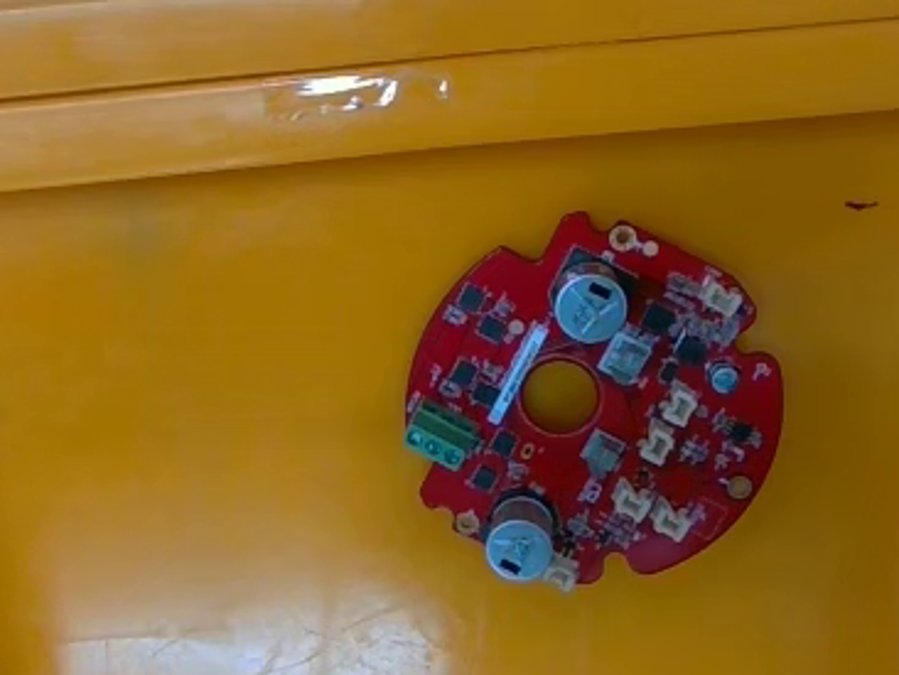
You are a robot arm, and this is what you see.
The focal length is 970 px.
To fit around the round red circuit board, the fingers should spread 9.1 cm.
